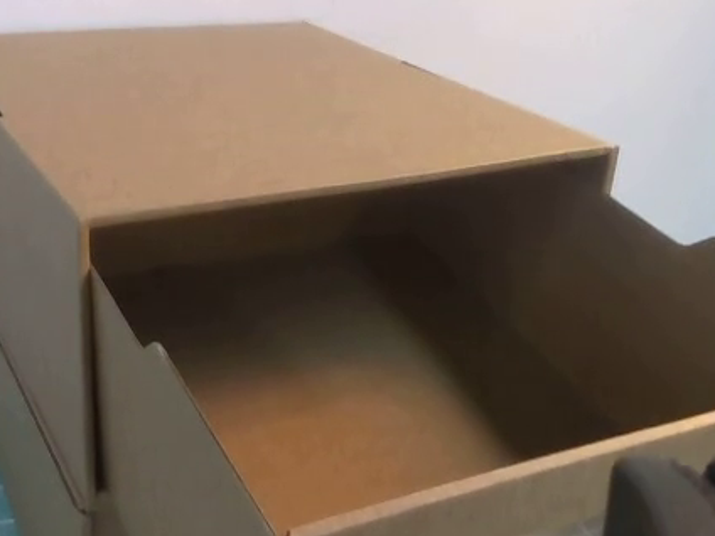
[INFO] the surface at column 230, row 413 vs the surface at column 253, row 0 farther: the surface at column 253, row 0
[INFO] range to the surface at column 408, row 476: 0.492 meters
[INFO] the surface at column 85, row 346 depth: 0.414 meters
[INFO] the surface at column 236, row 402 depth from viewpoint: 0.537 meters
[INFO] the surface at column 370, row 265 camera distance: 0.693 meters
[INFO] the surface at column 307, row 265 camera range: 0.688 meters
